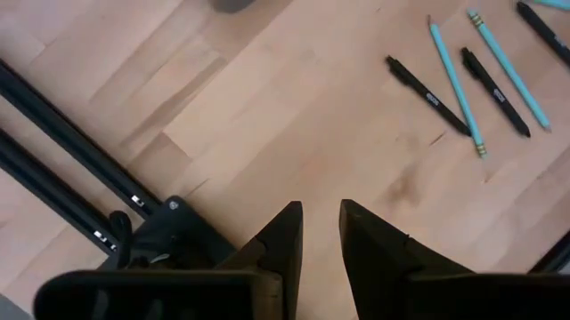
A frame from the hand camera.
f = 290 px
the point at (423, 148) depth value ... 35 centimetres
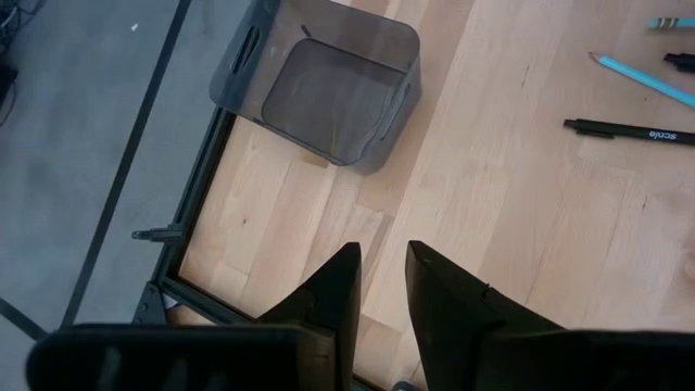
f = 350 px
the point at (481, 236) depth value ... 34 centimetres
